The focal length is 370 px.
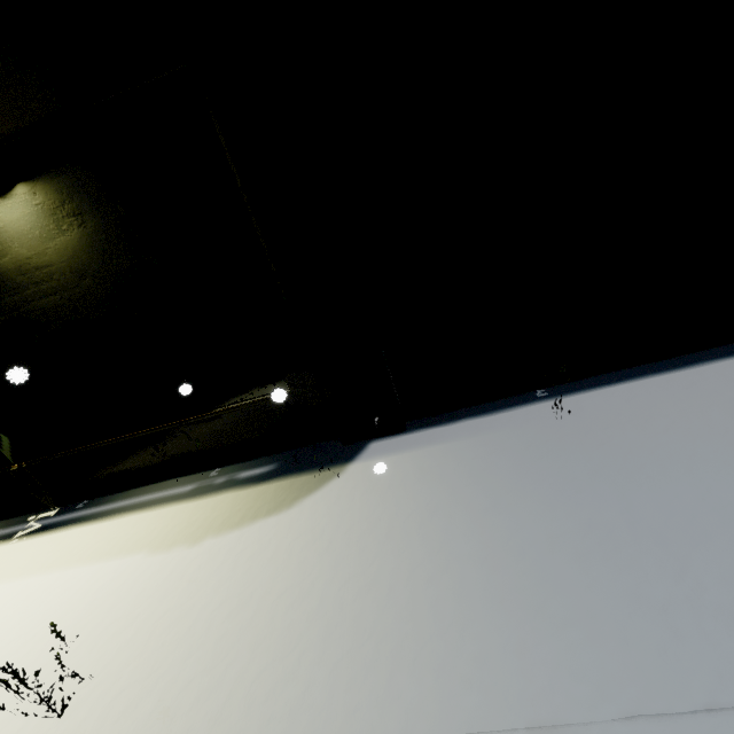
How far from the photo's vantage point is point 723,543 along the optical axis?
272cm

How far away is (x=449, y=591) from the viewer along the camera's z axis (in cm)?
302

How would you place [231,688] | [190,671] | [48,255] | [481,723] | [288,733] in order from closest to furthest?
[481,723] → [288,733] → [231,688] → [190,671] → [48,255]

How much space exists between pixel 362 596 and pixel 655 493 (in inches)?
107

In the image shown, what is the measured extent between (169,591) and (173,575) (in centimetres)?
20

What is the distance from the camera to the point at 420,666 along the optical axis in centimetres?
260

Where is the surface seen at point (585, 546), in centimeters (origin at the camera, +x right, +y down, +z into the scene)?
(178, 146, 299)

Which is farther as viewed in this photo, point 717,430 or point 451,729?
point 717,430

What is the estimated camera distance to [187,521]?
495 centimetres

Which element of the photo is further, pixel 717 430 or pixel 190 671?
pixel 717 430

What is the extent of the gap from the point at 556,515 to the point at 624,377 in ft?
8.52

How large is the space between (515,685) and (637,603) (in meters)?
1.02

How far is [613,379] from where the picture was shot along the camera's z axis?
494 centimetres

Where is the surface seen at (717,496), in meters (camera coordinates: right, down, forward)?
(2.91, 1.07, 3.05)

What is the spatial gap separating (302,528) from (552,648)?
103 inches

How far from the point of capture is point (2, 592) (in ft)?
15.7

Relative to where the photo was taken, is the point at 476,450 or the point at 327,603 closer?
the point at 327,603

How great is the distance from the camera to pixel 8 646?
3918 millimetres

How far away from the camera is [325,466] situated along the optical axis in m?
5.12

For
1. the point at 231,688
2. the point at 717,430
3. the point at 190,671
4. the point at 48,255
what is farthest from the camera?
the point at 48,255

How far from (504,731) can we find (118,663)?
10.9 ft

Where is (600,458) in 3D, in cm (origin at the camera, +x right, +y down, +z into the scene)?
(240, 94, 377)

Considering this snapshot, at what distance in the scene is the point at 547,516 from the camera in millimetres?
3354
